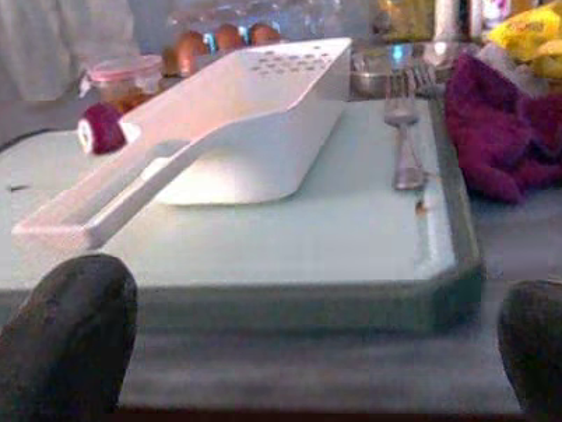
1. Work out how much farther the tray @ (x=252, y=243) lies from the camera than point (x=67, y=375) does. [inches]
7.7 inches behind.
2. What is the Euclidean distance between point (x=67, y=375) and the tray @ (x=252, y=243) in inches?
Straight line: 7.7 inches.
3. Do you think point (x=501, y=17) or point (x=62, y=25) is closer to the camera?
Point (x=501, y=17) is nearer the lens.
